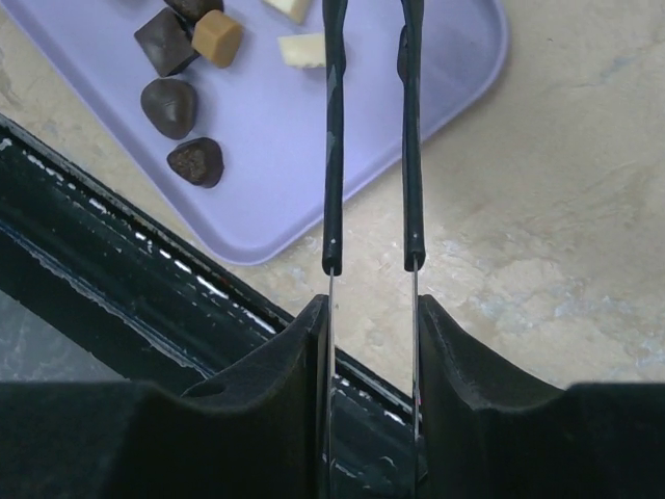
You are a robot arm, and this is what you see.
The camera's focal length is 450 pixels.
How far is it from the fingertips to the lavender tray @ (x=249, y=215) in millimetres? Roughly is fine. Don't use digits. One hundred sixty-seven millimetres
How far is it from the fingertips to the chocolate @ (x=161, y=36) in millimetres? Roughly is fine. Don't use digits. Two hundred millimetres
